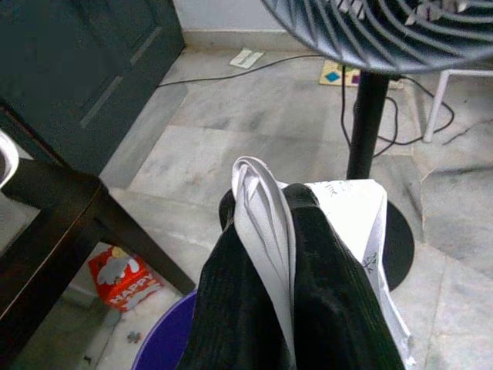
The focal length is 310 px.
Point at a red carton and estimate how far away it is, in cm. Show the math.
Position in the image: (124, 281)
Opposite edges: (103, 252), (138, 301)
Span in pixels = √((138 − 103)² + (301 − 252)²) = 60 px
True span ≈ 14.2 cm
Distance from the camera = focal length × true span / span in pixels = 310 × 14.2 / 60 = 73.4 cm
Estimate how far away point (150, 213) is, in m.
0.886
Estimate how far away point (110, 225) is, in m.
0.436
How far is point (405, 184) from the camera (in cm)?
79.7
